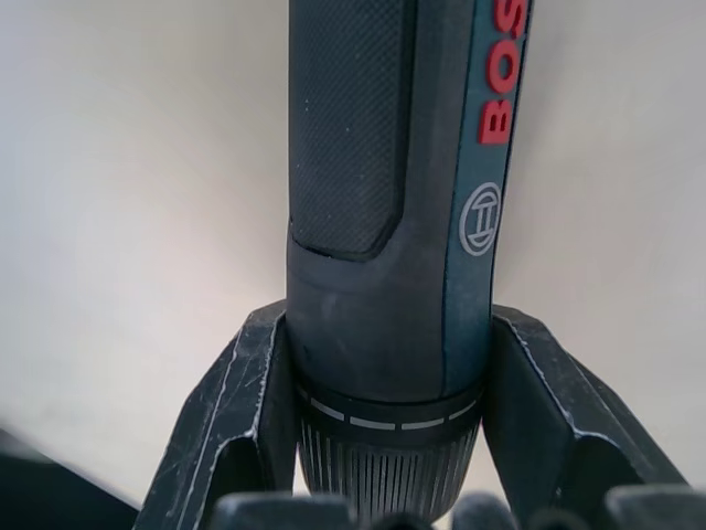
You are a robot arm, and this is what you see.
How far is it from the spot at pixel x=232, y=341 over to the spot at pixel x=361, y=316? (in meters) 0.024 meters
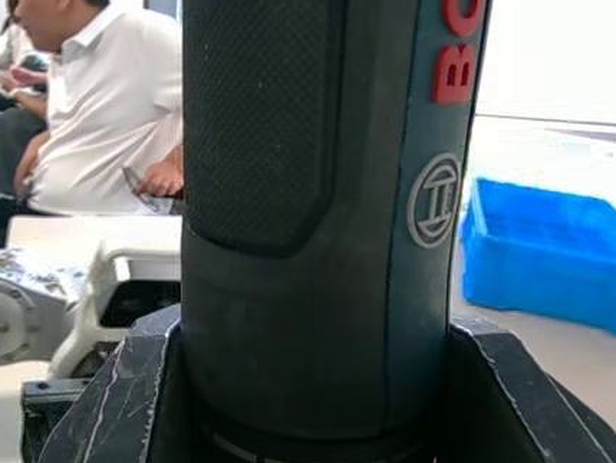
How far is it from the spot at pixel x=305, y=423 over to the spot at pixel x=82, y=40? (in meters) 1.189 meters
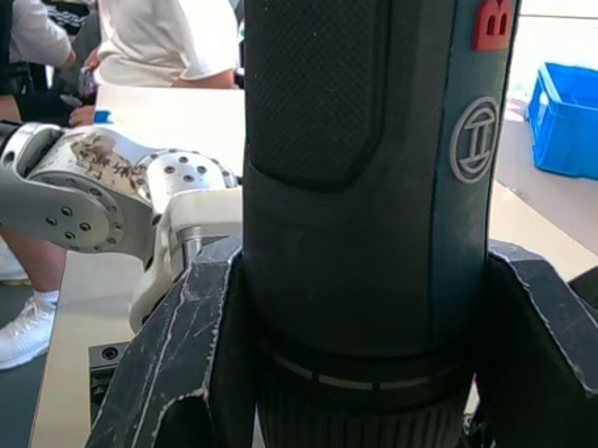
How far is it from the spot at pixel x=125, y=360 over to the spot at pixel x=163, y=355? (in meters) 0.005 meters
